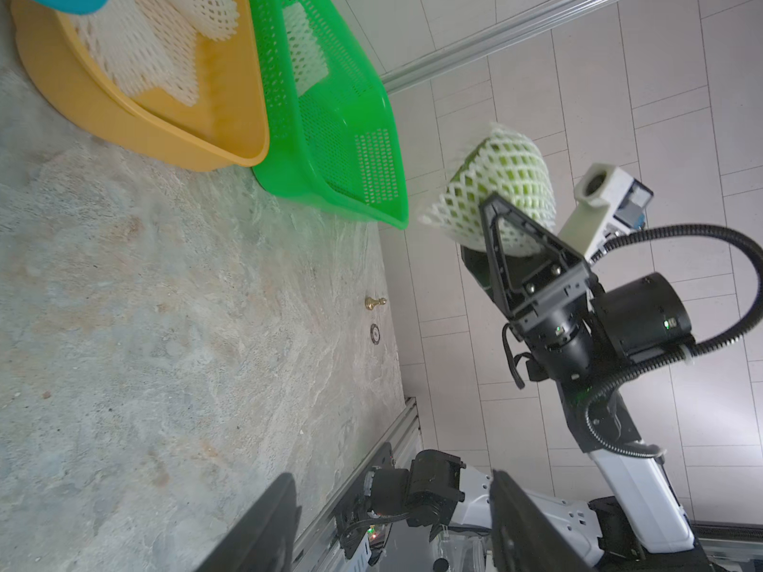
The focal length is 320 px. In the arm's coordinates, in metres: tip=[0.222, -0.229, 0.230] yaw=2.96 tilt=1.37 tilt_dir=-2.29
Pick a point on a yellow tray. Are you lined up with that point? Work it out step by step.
Yellow tray: at (220, 129)
Where the gripper would land if it went straight down: (9, 490)
Error right in the picture: about 0.011 m
Error up in the picture: about 0.285 m
Picture right, in the arm's axes = (cos(yaw), sin(yaw)) = (cos(2.96), sin(2.96)) = (-0.984, 0.181)
Picture up, in the arm's axes = (-sin(yaw), cos(yaw)) = (-0.181, -0.984)
Move = error right * picture right + error up * picture up = 0.011 * (-0.984, 0.181) + 0.285 * (-0.181, -0.984) = (-0.062, -0.278) m
New position = tip + move = (0.222, -0.229) + (-0.062, -0.278) = (0.160, -0.507) m
Length of the move = sqrt((-0.062)^2 + (-0.278)^2) = 0.285 m
Lined up (within 0.02 m)? 0.285 >= 0.02, so no
